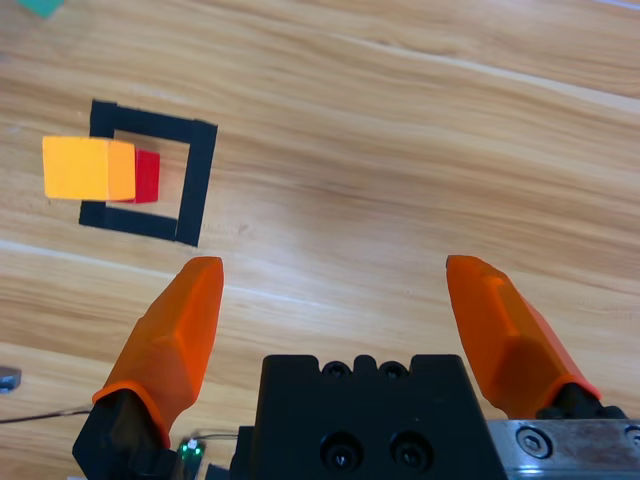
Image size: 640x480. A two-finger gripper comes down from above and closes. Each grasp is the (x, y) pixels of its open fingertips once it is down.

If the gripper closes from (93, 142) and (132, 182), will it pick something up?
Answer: No

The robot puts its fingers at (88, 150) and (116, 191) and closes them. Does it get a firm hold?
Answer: No

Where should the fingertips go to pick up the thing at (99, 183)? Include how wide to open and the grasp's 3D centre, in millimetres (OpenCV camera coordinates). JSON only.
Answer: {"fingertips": [[69, 122], [134, 217]], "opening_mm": 78, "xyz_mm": [-152, -54, 273]}

